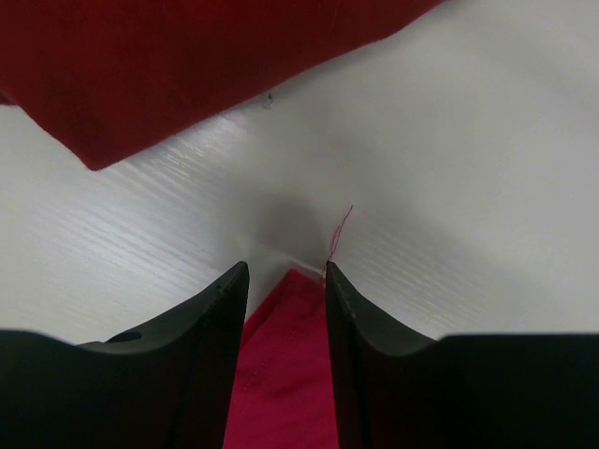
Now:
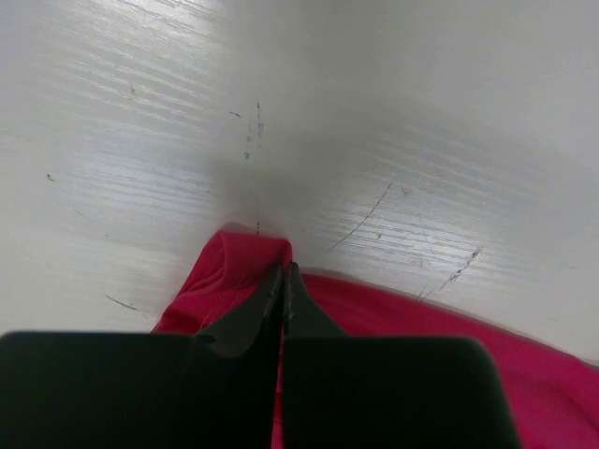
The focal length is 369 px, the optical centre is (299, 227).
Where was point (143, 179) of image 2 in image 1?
hidden
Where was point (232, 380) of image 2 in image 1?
on the gripper
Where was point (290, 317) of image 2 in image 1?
on the gripper
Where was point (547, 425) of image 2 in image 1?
out of view
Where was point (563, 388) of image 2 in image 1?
out of view
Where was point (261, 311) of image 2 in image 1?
on the gripper
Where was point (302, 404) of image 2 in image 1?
on the gripper
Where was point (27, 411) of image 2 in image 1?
on the gripper
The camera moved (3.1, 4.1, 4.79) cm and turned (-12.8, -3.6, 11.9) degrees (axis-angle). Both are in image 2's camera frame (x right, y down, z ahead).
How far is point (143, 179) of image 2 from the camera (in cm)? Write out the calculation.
Same point in image 1: hidden, so can't triangulate
Depth by eye ≈ 12.8 cm
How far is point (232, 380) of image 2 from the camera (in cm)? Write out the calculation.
Same point in image 1: it moves with the camera, so can't triangulate
Depth by eye ≈ 4.8 cm
